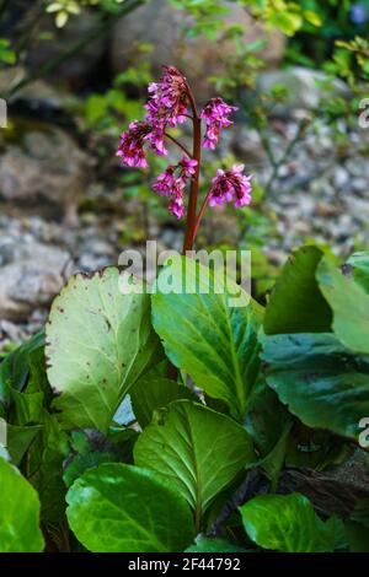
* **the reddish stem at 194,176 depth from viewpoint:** 1.4 meters
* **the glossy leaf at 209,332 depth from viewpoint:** 1.4 meters
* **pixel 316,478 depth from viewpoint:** 1.4 meters
